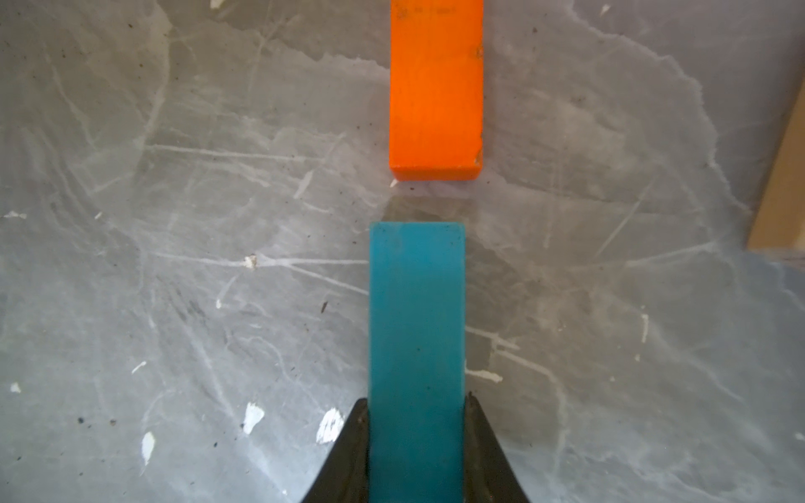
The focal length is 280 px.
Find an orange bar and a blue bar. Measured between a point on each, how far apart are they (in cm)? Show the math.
Orange bar: at (437, 28), depth: about 8.5 cm
Blue bar: at (434, 404), depth: about 8.0 cm
Difference in the image plane: about 10.3 cm
Depth difference = 8.5 - 8.0 = 0.5 cm
Distance = sqrt(difference in the image plane^2 + depth difference^2) = sqrt(10.3^2 + 0.5^2) = 10.3 cm
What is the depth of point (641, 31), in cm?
9.7
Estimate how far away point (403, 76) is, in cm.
8.6
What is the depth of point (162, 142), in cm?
10.8
